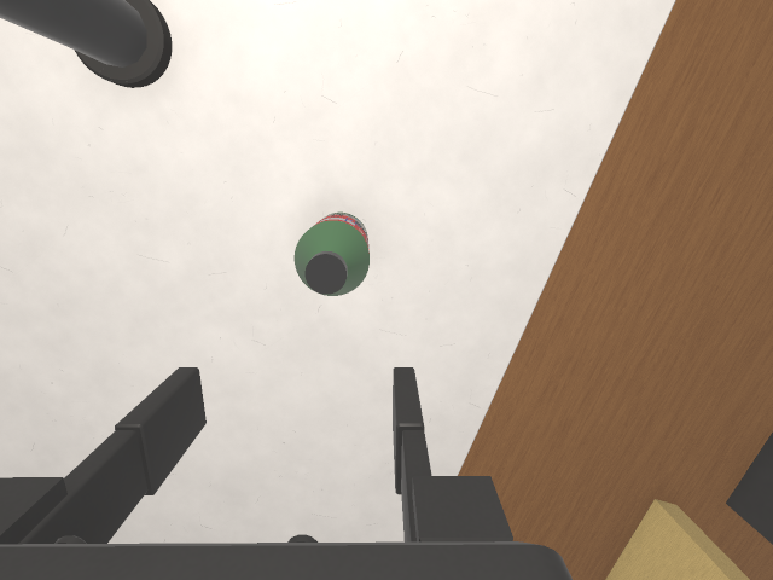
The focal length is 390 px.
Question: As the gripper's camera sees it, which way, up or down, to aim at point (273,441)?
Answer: down

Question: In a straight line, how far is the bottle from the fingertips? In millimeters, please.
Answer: 155

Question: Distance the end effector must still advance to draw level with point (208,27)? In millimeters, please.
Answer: 336

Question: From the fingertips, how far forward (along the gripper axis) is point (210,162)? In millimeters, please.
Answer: 334

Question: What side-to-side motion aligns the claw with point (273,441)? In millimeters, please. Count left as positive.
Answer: 119

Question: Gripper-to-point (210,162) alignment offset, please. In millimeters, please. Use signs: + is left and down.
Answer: (161, -92)

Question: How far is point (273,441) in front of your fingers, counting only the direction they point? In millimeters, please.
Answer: 333

